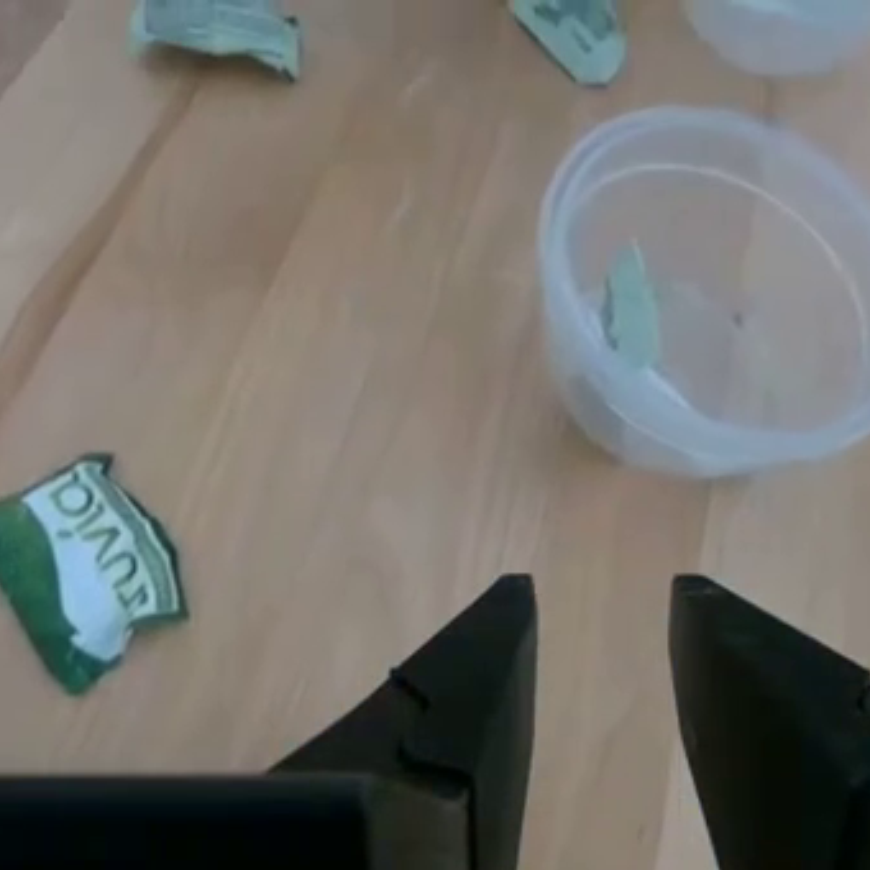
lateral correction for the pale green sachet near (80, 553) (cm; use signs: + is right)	-11.4
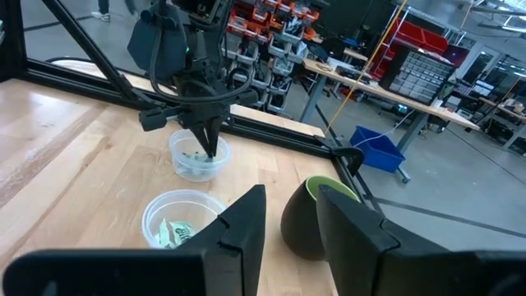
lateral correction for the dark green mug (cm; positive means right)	3.7
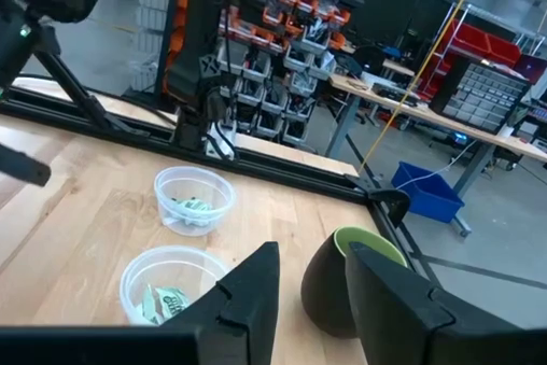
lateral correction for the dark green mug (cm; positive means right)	3.7
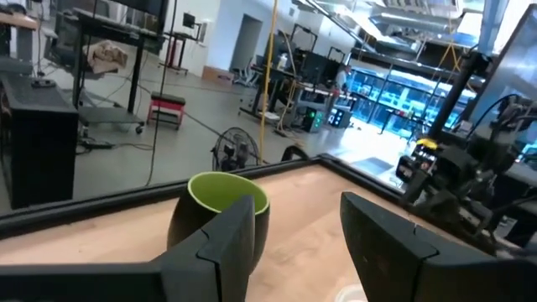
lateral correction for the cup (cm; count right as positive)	-7.3
